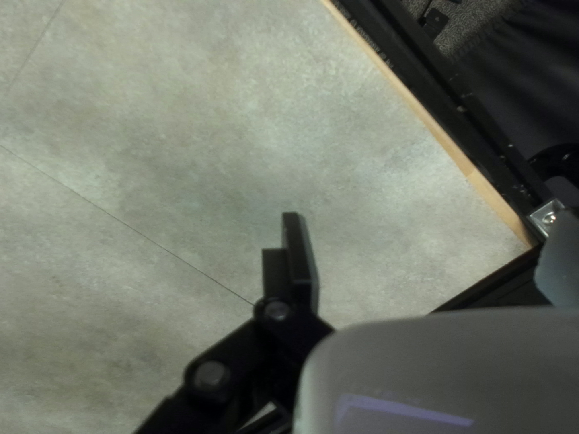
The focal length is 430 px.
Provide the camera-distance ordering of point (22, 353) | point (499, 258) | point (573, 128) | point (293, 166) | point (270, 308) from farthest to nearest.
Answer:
point (573, 128), point (22, 353), point (499, 258), point (293, 166), point (270, 308)

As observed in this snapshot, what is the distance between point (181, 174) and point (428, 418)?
205 mm

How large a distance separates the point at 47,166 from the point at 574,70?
91.0 cm

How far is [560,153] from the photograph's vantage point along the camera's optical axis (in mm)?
344

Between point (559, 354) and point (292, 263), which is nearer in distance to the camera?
point (559, 354)

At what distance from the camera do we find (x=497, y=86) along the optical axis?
3.251ft

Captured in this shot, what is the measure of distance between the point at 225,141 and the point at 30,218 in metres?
0.13

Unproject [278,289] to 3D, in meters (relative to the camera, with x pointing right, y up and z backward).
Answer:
(-0.003, -0.020, -0.120)

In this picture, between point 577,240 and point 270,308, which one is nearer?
point 270,308

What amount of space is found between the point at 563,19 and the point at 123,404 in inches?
39.91

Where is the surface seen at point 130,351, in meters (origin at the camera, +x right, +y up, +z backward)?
(-0.123, -0.104, -0.330)

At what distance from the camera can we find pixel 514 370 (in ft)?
0.24

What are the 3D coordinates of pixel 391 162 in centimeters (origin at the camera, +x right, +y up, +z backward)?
(5.8, 3.1, -25.0)

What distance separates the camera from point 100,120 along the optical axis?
0.22m

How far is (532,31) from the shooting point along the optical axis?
3.107 feet

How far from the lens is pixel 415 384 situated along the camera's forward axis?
7.1 cm

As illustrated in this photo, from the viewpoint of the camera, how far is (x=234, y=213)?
0.26 metres

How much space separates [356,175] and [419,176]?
0.04 meters

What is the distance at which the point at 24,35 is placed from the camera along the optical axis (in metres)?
0.20

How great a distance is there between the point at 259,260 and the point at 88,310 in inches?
5.15

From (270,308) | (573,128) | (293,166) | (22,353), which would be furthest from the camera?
(573,128)

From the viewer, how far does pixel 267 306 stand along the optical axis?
0.11 m
